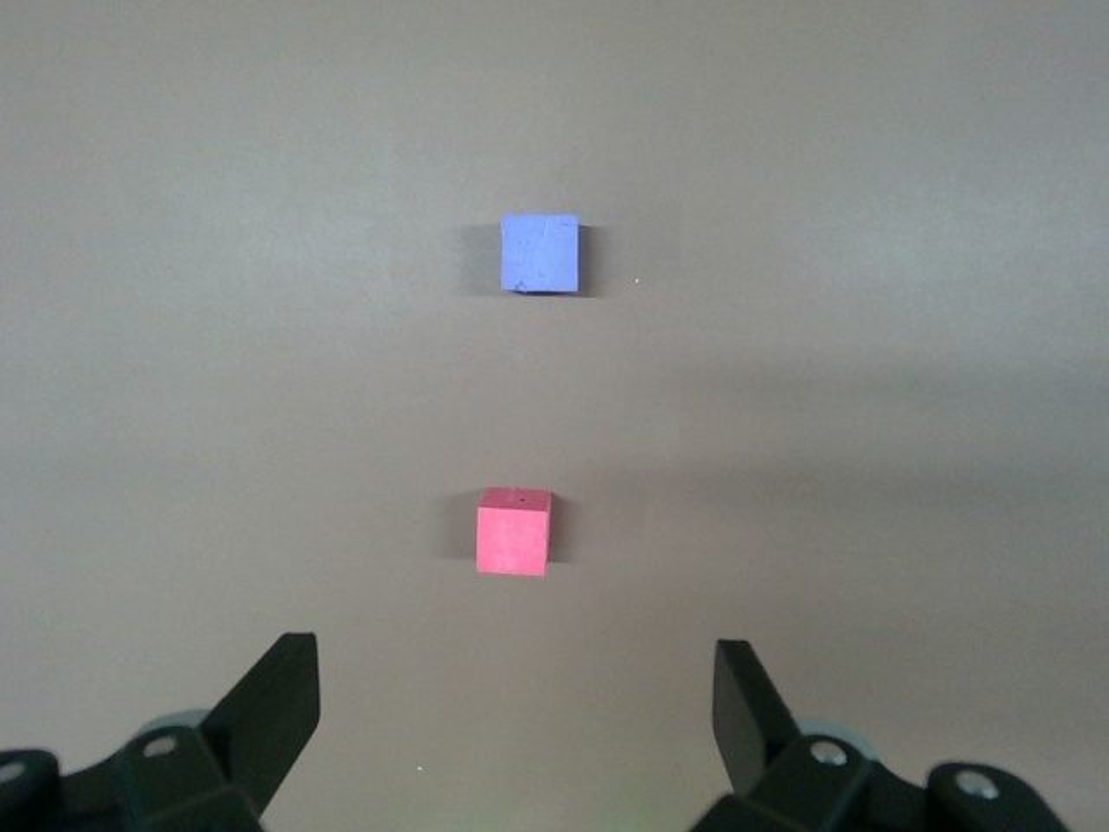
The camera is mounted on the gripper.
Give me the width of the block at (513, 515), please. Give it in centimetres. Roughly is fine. Looks like 6 cm.
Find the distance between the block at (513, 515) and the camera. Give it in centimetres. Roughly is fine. 58 cm.
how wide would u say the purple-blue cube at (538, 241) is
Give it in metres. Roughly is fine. 0.06 m
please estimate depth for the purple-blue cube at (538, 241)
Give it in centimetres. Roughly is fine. Approximately 53 cm.
